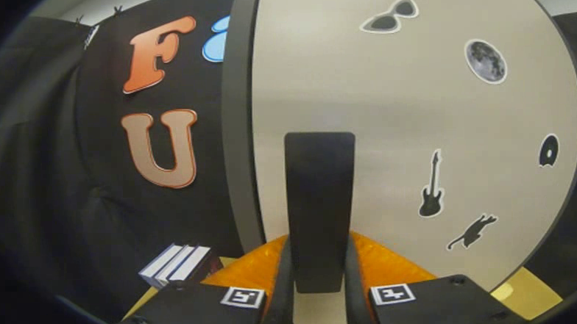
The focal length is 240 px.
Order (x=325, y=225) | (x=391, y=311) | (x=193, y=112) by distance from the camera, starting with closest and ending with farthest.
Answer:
1. (x=391, y=311)
2. (x=325, y=225)
3. (x=193, y=112)

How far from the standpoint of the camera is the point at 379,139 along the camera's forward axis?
0.130 meters

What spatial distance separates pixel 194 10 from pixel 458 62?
0.805 m

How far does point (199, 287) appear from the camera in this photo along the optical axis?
77mm

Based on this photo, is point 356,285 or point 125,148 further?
point 125,148

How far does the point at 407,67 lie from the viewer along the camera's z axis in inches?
4.57

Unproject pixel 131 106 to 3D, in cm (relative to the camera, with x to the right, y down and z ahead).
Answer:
(-55.0, -21.1, 68.4)

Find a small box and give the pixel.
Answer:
(177, 264)

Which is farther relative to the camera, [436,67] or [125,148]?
[125,148]

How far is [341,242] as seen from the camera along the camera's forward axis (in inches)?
4.63

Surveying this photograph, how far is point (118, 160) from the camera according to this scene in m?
0.727

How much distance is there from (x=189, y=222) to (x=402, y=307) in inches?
30.59

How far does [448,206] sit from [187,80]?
725 mm

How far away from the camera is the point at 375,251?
11.0 cm

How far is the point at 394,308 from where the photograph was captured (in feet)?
0.199

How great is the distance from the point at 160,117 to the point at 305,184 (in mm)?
715

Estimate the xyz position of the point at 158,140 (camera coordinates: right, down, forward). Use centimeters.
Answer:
(-41.7, -7.3, 69.0)

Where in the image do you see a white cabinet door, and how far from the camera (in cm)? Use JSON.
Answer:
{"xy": [414, 115], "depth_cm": 12.4}

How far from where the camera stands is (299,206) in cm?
11.4
